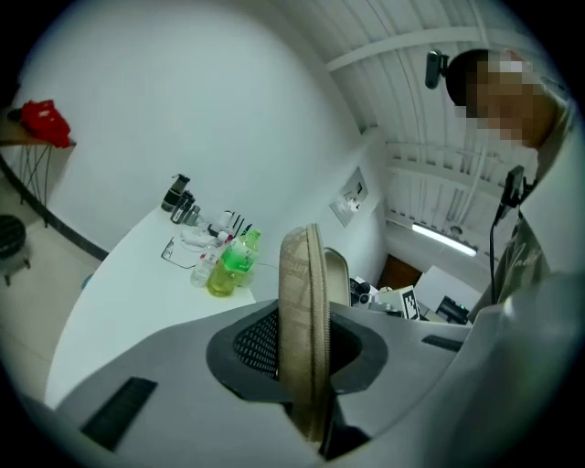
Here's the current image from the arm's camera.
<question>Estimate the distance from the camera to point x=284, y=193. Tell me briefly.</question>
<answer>1.26 m, roughly.</answer>
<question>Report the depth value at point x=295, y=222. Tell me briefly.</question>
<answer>Maybe 1.44 m.</answer>
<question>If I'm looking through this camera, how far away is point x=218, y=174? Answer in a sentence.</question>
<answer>That's 0.92 m.</answer>
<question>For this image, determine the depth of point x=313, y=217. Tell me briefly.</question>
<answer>Roughly 1.36 m from the viewpoint.</answer>
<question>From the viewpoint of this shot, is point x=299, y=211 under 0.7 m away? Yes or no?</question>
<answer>No</answer>
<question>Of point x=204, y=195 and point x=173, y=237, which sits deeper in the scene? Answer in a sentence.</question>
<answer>It's point x=204, y=195.</answer>
